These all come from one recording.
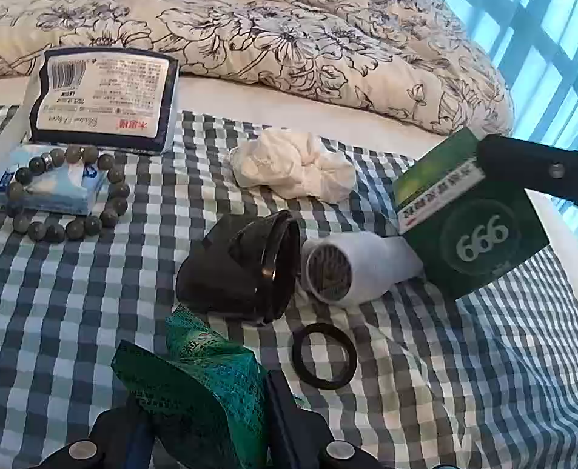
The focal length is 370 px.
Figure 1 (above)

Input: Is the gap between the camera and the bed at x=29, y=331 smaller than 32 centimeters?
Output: Yes
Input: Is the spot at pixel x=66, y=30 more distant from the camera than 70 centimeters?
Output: No
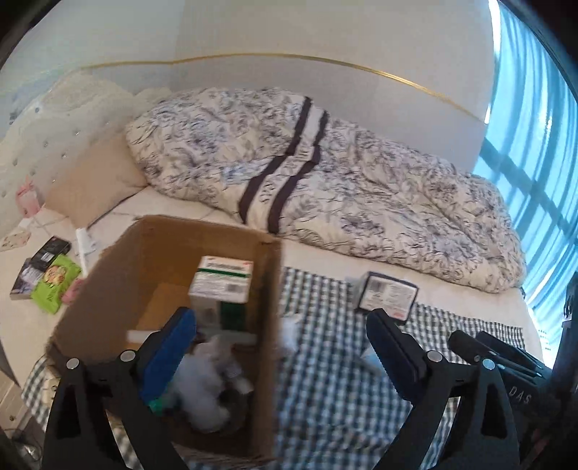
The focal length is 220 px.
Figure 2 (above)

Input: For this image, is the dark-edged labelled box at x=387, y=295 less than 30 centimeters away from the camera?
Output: No
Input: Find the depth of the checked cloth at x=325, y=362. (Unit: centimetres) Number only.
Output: 31.0
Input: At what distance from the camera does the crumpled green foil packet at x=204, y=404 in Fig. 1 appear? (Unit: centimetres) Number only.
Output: 8.1
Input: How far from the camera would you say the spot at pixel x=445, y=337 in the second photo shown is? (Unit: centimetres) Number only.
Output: 34.4
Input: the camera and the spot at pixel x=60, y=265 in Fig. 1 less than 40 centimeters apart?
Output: Yes
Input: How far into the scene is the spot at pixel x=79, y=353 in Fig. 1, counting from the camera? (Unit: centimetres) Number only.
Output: 14.5
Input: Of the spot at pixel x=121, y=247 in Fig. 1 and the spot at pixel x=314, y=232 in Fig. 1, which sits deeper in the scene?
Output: spot at pixel x=314, y=232 in Fig. 1
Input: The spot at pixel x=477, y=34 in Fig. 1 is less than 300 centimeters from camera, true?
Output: Yes
